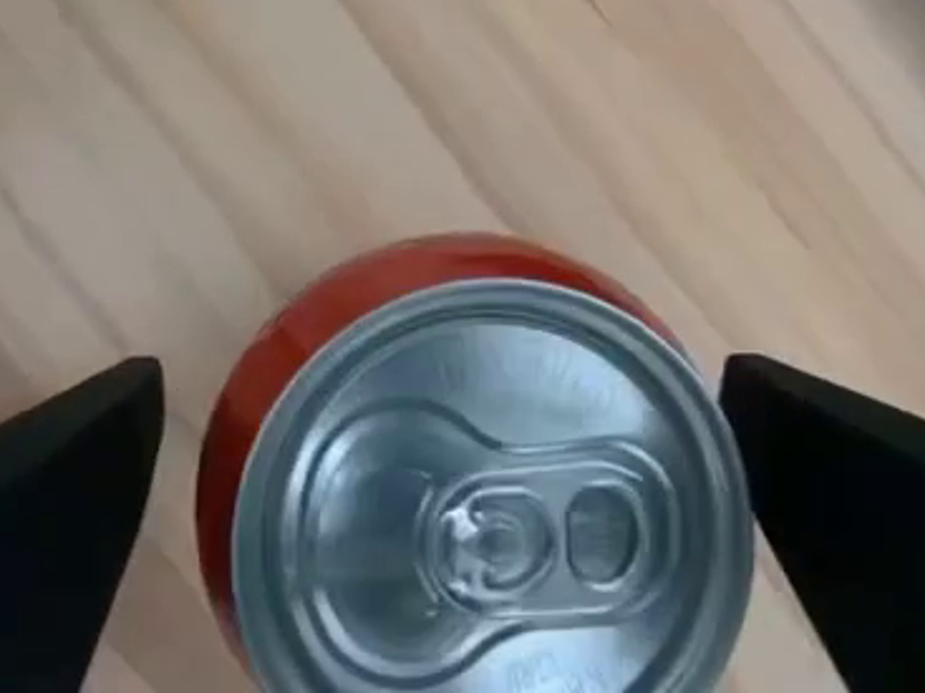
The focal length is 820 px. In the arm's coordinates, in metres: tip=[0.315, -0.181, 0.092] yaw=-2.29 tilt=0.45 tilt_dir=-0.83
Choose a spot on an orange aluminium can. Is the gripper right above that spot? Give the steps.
Orange aluminium can: at (528, 512)
Going straight down, the gripper lands at: (454, 379)
Offset right in the image ~ 0.005 m
Offset up in the image ~ -0.013 m
Image right, in the arm's axes = (cos(yaw), sin(yaw)) = (cos(-2.29), sin(-2.29)) = (-0.659, -0.752)
Image up, in the arm's axes = (-sin(yaw), cos(yaw)) = (0.752, -0.659)
Move = offset right * image right + offset up * image up = 0.005 * (-0.659, -0.752) + (-0.013) * (0.752, -0.659) = (-0.013, 0.005) m
Target = tip + move = (0.315, -0.181) + (-0.013, 0.005) = (0.302, -0.176) m
Length of the move = sqrt((-0.013)**2 + 0.005**2) = 0.014 m
Lined up (within 0.02 m)? 0.014 < 0.02, so yes
